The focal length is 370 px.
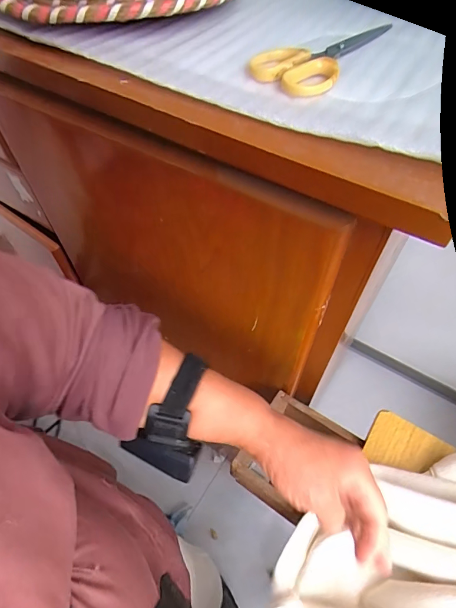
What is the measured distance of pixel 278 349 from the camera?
1.405ft

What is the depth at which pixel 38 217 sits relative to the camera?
0.59 metres

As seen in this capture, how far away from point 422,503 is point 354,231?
0.27 m

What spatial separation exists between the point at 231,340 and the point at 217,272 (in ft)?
0.44

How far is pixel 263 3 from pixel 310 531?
51.8 centimetres

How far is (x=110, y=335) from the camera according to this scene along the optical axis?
10.82 inches

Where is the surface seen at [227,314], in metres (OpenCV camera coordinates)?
(-0.001, 0.013, 0.458)

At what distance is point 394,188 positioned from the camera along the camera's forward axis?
8.05 inches

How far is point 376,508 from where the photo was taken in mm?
282

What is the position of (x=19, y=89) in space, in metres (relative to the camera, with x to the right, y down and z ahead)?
(-0.195, -0.200, 0.349)

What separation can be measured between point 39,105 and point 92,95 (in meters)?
0.11

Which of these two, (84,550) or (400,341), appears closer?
(84,550)

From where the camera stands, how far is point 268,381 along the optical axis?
498 mm

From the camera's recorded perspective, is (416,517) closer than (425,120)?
No

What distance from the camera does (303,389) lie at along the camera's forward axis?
0.49 meters

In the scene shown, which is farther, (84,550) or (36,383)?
(36,383)

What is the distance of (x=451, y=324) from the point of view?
1164 millimetres

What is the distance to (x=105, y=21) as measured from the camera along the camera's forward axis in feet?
0.98

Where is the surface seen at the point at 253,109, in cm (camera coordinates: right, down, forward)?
(1.7, -12.9, 24.8)

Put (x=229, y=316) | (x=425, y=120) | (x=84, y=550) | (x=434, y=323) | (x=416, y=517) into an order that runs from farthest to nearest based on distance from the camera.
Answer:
(x=434, y=323) → (x=229, y=316) → (x=416, y=517) → (x=425, y=120) → (x=84, y=550)

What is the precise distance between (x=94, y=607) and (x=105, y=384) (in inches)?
4.96

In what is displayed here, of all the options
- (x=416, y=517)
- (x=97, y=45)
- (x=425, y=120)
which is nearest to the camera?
(x=425, y=120)

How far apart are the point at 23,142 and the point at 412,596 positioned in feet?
1.97
